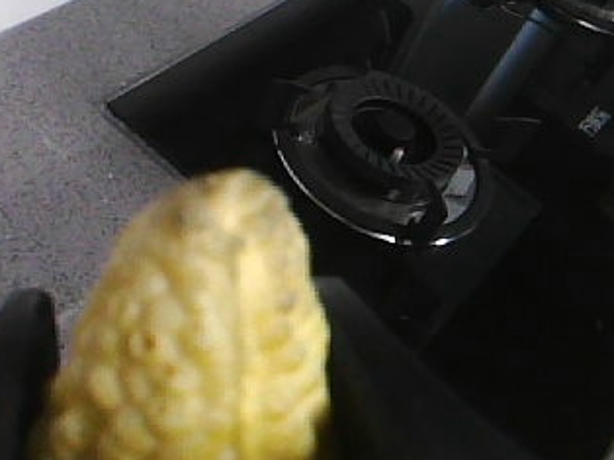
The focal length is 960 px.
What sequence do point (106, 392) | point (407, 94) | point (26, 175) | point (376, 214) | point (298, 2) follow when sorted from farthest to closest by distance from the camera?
point (298, 2)
point (407, 94)
point (376, 214)
point (26, 175)
point (106, 392)

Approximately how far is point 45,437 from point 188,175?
0.589 metres

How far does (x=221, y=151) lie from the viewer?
2.282 feet

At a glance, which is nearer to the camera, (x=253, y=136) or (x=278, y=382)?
(x=278, y=382)

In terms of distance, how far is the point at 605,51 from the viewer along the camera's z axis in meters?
0.958

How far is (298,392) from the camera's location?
95 mm

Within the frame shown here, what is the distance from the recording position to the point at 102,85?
69.9cm

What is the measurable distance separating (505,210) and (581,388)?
14.5 centimetres

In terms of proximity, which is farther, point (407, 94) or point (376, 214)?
point (407, 94)

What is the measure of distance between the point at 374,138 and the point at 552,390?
0.203 m

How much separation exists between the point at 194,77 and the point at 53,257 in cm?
20.8

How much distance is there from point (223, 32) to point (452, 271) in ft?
0.864

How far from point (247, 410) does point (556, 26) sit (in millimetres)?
931

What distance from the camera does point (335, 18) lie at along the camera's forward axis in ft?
2.781

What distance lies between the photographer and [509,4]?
95.9cm

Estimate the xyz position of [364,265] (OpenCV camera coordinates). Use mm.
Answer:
(38, 23, 678)

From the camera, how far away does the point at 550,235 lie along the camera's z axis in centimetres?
76.4

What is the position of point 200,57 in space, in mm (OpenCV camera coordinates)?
(-82, -135, 751)

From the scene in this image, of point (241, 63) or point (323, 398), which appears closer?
point (323, 398)

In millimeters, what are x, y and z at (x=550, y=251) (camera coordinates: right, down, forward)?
(176, 13, 753)

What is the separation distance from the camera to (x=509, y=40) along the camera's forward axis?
920mm

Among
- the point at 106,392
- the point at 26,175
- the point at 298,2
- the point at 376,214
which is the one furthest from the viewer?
the point at 298,2

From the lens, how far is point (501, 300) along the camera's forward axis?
2.311 feet
